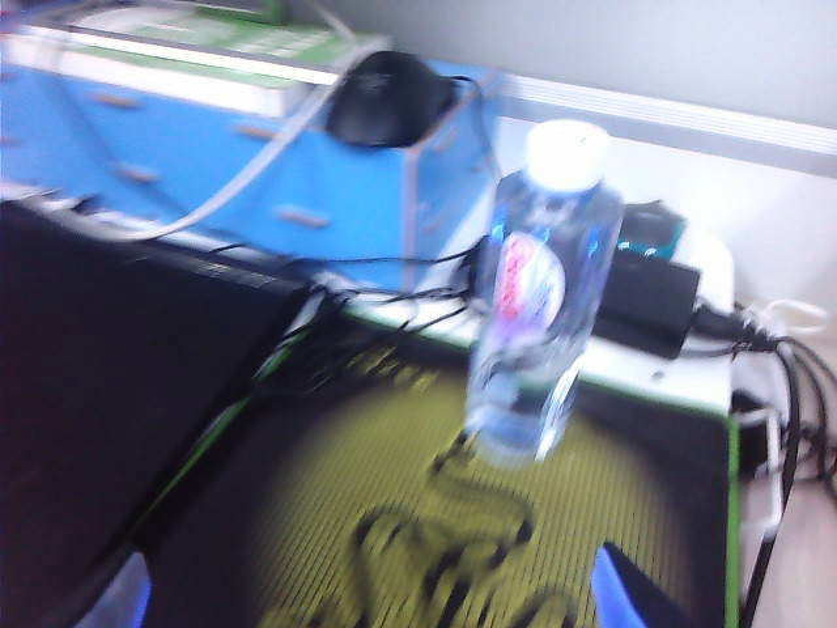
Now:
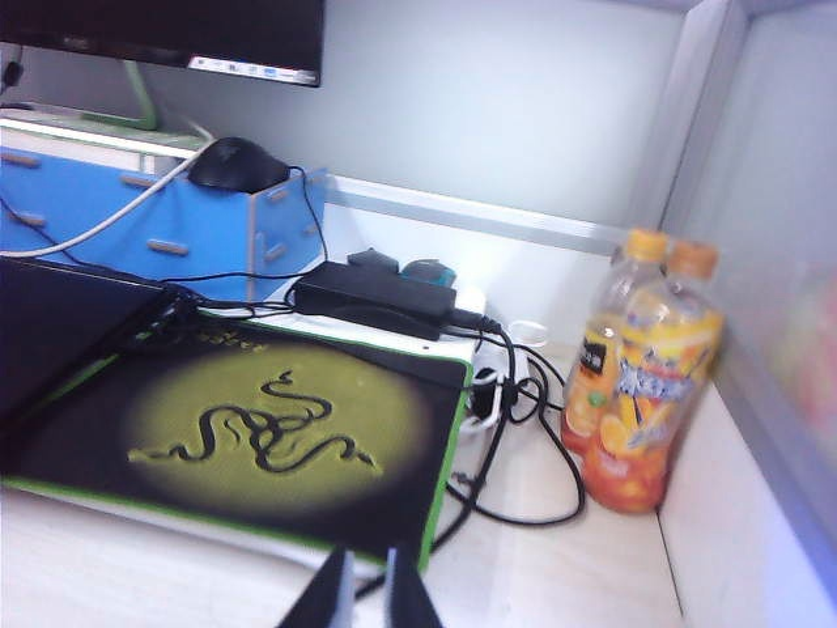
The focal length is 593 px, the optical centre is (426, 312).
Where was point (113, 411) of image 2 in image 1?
[243, 516]
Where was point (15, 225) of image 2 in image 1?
[120, 180]
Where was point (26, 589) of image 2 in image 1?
out of view
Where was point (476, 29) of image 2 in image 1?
out of view
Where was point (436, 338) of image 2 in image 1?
[672, 356]
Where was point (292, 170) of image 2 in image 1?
[460, 84]
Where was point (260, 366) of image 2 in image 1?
[431, 420]
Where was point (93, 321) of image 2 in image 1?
[215, 356]
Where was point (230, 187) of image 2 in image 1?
[381, 143]
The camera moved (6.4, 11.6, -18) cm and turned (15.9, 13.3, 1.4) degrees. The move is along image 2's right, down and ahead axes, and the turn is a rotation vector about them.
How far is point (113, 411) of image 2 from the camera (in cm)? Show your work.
In image 1: (243, 516)
Lens distortion: small
Corrected for the turn = (243, 516) rotated by (-15.9, -13.3, -1.4) degrees = (38, 775)
Disparity in y = 775 - 411 = 364 px
Pixels from centre = 775 - 312 = 463 px
Depth = (focal length · move down - pixels from centre · move ahead) / disparity = (593 · 11.6 - 463 · (-18)) / 364 = (6878.8 - (-8334)) / 364 = 15212.8 / 364 = 41.8 cm
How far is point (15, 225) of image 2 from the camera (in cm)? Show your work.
In image 1: (120, 180)
Lens distortion: small
Corrected for the turn = (120, 180) rotated by (-15.9, -13.3, -1.4) degrees = (-74, 350)
Disparity in y = 350 - 225 = 125 px
Pixels from centre = 350 - 312 = 38 px
Depth = (focal length · move down - pixels from centre · move ahead) / disparity = (593 · 11.6 - 38 · (-18)) / 125 = (6878.8 - (-684)) / 125 = 7562.8 / 125 = 60.5 cm
